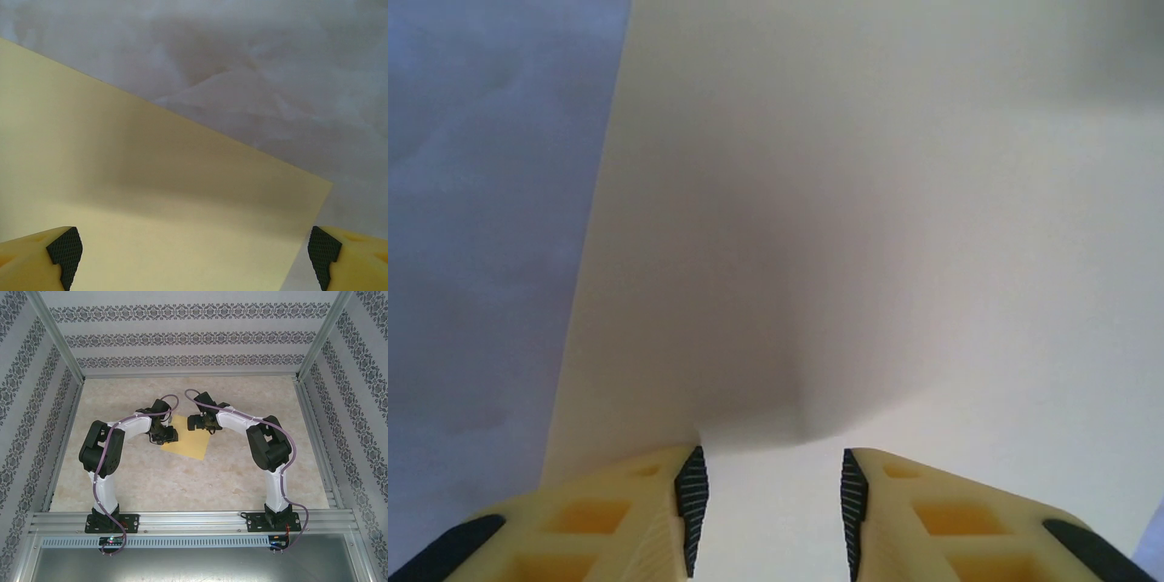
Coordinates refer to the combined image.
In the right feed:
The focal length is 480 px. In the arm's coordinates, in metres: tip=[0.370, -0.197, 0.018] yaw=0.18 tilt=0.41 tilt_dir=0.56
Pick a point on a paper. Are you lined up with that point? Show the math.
Paper: at (872, 218)
Where the gripper would land: (764, 457)
Gap right in the picture: about 0.021 m
Gap up in the picture: about 0.048 m
Picture right, in the arm's axes = (cos(yaw), sin(yaw)) = (cos(0.18), sin(0.18)) = (0.984, 0.179)
Picture up, in the arm's axes = (-sin(yaw), cos(yaw)) = (-0.179, 0.984)
Move = gap right * picture right + gap up * picture up = 0.021 * (0.984, 0.179) + 0.048 * (-0.179, 0.984) = (0.012, 0.051) m
New position = tip + move = (0.370, -0.197) + (0.012, 0.051) = (0.382, -0.146) m
Distance to move = sqrt(0.012^2 + 0.051^2) = 0.052 m
Lined up (within 0.02 m)? 0.052 >= 0.02, so no
